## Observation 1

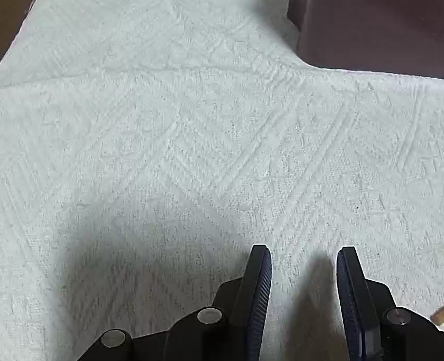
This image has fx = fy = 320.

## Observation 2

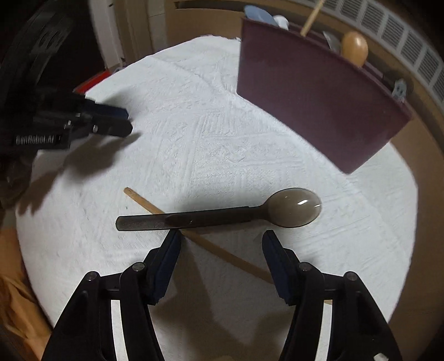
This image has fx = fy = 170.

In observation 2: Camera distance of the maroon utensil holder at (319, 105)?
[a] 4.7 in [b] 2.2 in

[a]

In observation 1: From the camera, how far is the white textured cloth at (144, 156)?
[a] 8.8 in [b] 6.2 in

[b]

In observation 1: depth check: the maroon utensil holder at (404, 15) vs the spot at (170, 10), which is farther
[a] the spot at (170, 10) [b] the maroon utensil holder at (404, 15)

[a]

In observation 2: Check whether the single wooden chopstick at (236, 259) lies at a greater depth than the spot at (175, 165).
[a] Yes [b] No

[b]

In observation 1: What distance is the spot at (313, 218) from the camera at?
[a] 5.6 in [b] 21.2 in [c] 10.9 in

[a]

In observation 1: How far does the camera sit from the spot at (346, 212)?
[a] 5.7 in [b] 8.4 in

[a]

